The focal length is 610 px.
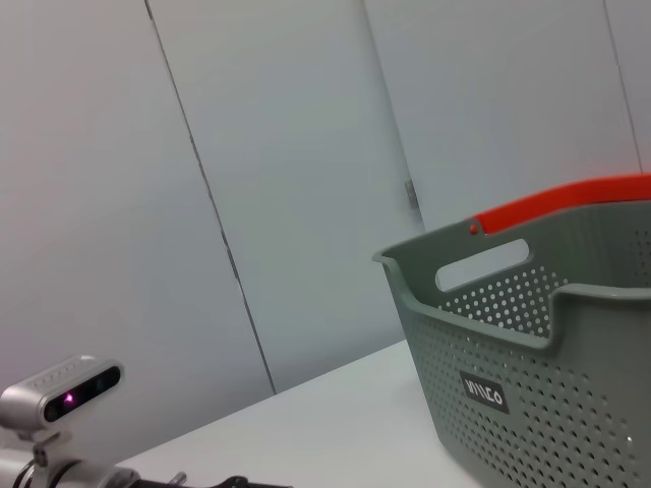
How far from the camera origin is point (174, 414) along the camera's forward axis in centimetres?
90.5

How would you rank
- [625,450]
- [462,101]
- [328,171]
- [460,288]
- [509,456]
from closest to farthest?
[625,450]
[509,456]
[460,288]
[462,101]
[328,171]

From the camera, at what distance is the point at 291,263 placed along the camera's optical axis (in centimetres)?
93.1

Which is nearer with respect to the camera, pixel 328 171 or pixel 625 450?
pixel 625 450

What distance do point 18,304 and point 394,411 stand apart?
20.84 inches

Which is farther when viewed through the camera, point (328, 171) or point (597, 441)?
point (328, 171)

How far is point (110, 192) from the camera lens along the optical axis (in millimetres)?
865

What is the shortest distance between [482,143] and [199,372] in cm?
51.5

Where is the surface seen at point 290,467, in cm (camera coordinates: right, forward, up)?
(-4.3, 65.0, -23.2)

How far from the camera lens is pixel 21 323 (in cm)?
85.1

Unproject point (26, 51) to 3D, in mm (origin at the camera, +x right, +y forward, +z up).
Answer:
(-407, 830, 261)

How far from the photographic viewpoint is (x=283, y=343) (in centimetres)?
93.7

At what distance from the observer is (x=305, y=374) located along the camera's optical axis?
949 millimetres

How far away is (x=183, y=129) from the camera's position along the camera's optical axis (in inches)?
34.74

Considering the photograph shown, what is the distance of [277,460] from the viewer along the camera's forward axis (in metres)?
0.676

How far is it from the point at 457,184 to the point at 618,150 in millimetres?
268

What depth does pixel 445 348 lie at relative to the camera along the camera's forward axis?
49.3 cm

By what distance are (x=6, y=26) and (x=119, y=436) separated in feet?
1.908

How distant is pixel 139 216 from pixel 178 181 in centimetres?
7.3

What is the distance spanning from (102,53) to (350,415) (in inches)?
23.09

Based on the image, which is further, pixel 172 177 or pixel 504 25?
pixel 172 177

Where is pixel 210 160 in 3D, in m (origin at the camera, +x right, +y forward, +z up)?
(-0.176, 0.894, 0.125)

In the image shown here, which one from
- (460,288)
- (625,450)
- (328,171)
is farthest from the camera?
(328,171)
